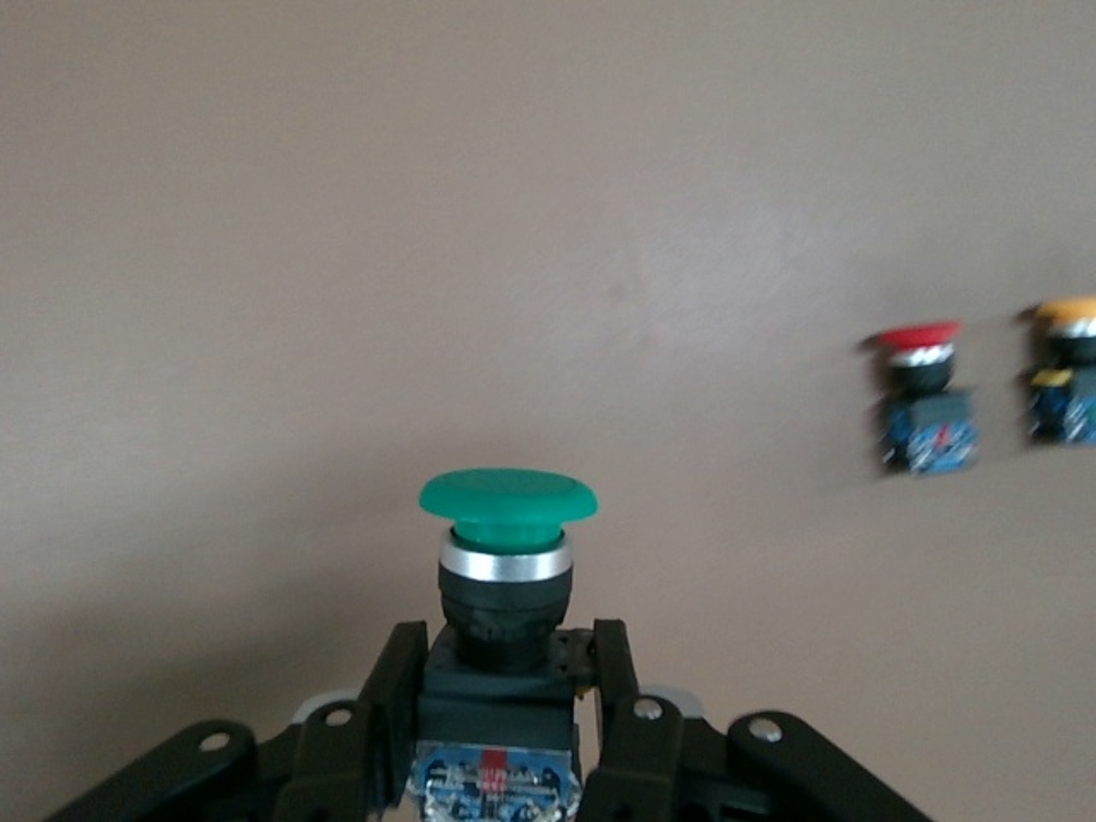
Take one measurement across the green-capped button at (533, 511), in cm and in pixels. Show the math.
True size ≈ 3.6 cm
Edges: (428, 511), (595, 511)
Apparent size = 595 − 428 = 167 px
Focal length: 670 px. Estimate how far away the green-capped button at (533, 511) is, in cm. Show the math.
Depth = focal length × true size / apparent size = 670 × 3.6 / 167 = 14.4 cm
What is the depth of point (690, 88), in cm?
35.4
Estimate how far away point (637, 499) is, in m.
0.363
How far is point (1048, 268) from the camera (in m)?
0.370
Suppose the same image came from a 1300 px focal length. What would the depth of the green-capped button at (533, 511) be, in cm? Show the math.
Depth = focal length × true size / apparent size = 1300 × 3.6 / 167 = 28.0 cm
